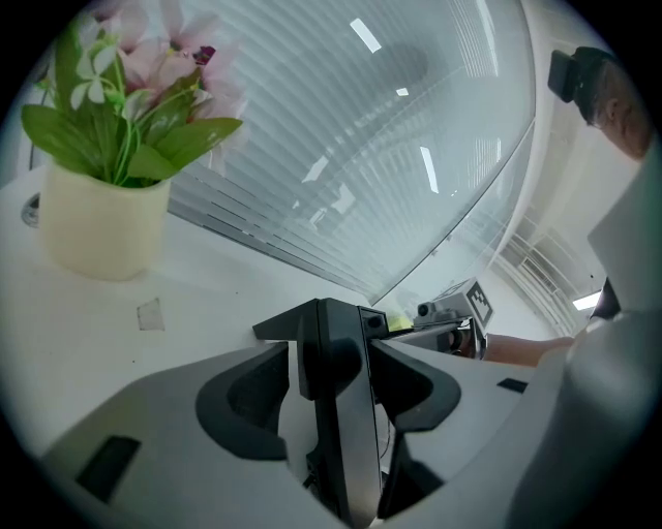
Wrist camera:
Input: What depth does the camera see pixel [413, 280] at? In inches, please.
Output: 28.6
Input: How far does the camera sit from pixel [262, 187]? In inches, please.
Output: 9.5
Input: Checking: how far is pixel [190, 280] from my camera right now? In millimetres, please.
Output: 161
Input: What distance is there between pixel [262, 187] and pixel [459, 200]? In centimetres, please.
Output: 67.8
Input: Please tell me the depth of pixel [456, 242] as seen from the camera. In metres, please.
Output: 0.701
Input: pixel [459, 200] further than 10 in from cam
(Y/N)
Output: Y
